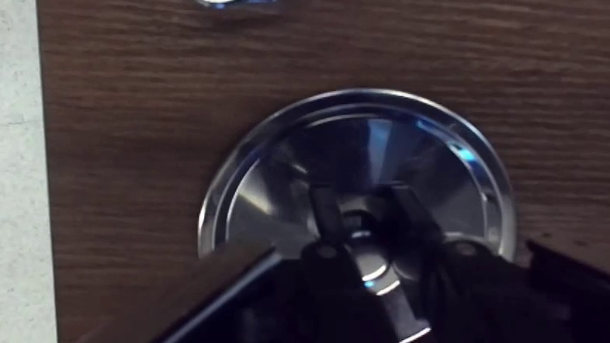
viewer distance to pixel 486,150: 0.167 meters
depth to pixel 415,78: 0.161 meters
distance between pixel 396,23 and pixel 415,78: 0.016 meters
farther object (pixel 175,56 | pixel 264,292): pixel 175,56
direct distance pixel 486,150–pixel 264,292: 0.084 meters
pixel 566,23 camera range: 0.156 meters
